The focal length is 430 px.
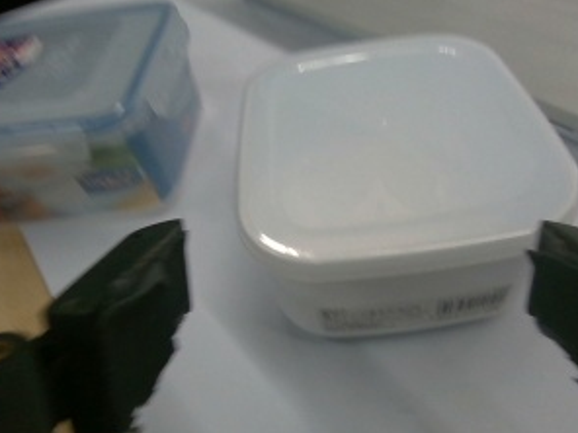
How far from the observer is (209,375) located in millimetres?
177

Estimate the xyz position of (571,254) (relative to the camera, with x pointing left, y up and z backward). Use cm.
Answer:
(-5.4, -0.7, -7.7)

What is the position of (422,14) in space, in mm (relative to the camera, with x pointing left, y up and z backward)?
(-102, 153, -315)

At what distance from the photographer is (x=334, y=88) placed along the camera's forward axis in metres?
0.18

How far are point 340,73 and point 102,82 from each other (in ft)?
0.37

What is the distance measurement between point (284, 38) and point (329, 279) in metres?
0.28

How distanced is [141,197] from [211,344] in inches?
3.55

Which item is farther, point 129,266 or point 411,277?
point 411,277

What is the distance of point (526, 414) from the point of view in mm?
143

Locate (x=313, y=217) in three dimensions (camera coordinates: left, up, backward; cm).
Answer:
(-0.8, 0.0, -13.3)

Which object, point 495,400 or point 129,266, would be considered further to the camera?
point 495,400

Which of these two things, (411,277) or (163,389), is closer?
(411,277)

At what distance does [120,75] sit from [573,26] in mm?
285

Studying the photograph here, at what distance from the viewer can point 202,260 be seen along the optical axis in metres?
0.22

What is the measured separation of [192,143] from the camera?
0.28 meters

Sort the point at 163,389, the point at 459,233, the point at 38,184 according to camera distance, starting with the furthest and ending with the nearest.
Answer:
the point at 38,184 → the point at 163,389 → the point at 459,233

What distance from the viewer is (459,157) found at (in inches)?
5.50

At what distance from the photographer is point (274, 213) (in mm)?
137

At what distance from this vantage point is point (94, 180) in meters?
0.21

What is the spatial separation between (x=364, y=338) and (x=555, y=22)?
0.26 meters

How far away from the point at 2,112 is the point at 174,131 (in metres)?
0.08

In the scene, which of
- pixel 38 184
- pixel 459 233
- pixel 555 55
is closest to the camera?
pixel 459 233

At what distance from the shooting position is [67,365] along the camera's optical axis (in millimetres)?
65
